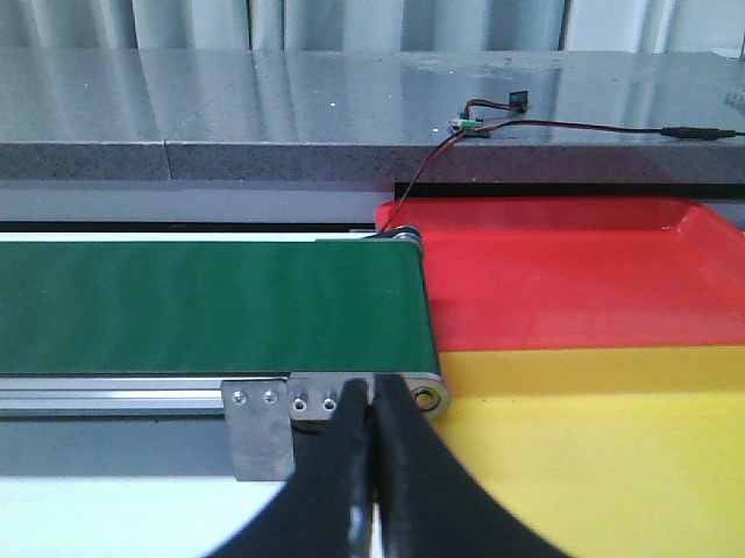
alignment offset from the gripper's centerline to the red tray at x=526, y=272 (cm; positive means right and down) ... [+13.5, +11.4]
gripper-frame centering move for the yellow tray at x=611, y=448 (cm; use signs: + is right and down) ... [+13.5, +14.3]
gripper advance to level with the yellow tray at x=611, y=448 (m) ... 0.177
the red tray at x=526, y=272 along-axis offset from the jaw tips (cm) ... 38.0
